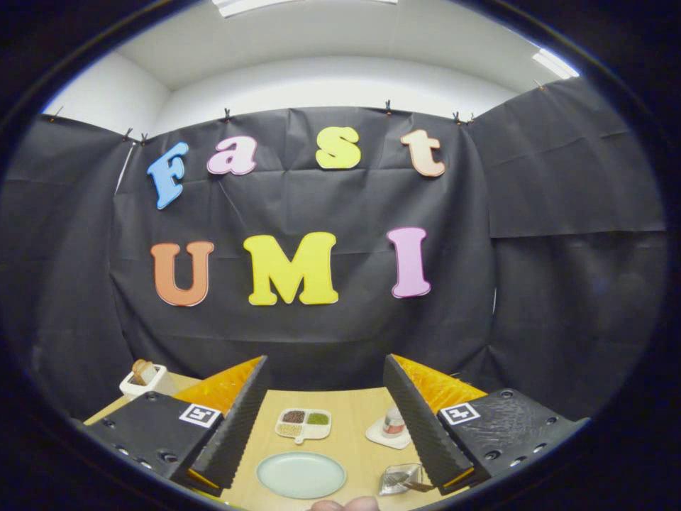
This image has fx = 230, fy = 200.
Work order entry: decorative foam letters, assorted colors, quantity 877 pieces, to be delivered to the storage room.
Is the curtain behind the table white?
No, it is black.
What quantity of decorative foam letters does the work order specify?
877 pieces
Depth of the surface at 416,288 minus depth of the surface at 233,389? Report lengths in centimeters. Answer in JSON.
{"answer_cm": 81.3}
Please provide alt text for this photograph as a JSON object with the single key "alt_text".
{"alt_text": "Fisheye view of two gripper jaws above a wooden table with dishes, in front of a dark curtain bearing colorful letters."}
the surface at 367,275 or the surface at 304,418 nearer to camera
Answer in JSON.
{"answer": "surface at 304,418"}
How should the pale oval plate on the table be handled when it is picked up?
Grip it gently by the rim and keep it level while lifting.
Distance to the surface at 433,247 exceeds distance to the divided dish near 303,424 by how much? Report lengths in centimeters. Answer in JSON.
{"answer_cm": 46.8}
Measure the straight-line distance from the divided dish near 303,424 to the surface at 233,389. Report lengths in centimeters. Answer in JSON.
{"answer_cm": 61.2}
